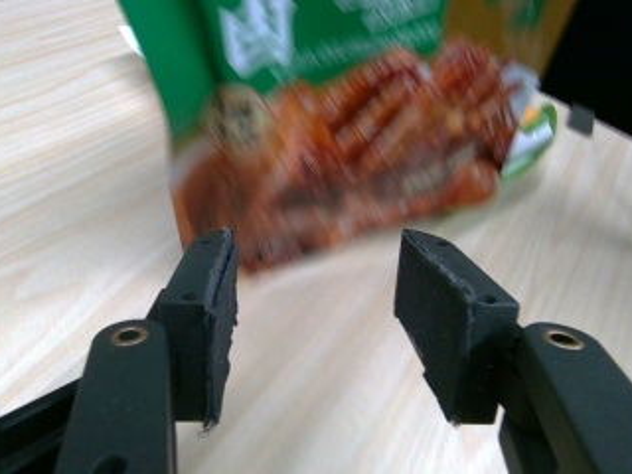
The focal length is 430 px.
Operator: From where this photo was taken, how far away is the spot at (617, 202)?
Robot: 0.327 metres.
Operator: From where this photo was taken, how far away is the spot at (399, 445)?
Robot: 0.173 metres.
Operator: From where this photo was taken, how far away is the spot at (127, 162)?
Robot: 0.231 metres.
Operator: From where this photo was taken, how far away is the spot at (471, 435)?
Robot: 0.184 metres.
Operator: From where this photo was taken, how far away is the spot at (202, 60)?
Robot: 0.129 metres.
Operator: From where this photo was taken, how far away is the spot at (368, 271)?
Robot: 0.226 metres.
